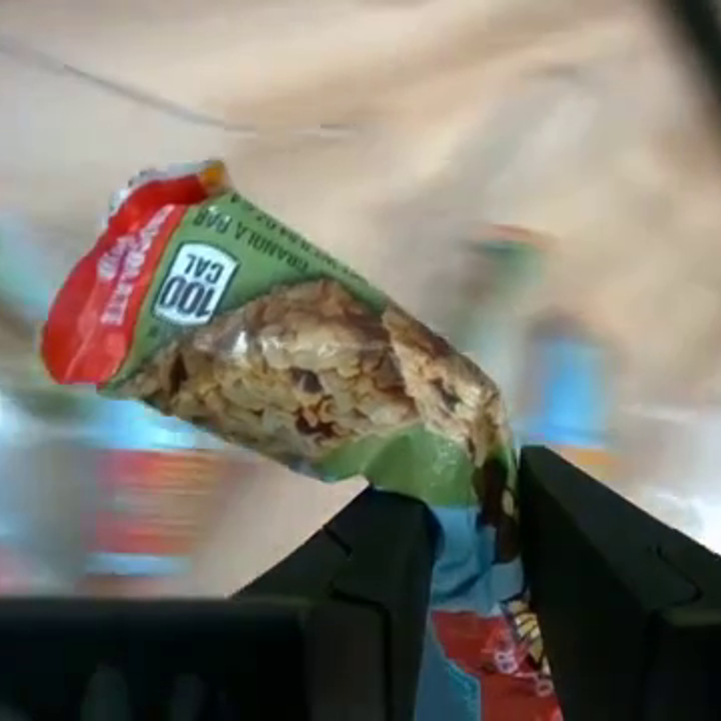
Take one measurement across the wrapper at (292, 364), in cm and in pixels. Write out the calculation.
True size ≈ 7.0 cm
Edge pixels: (96, 246), (516, 500)
Size in pixels = √((516 − 96)² + (500 − 246)²) = 491 px
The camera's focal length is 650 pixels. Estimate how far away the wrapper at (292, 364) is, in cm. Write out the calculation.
Distance = focal length × true size / size in pixels = 650 × 7.0 / 491 = 9.3 cm
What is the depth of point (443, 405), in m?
0.092
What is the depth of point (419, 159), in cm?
34.5
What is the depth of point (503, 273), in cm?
36.2
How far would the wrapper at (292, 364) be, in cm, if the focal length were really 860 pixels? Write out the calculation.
Distance = focal length × true size / size in pixels = 860 × 7.0 / 491 = 12.3 cm
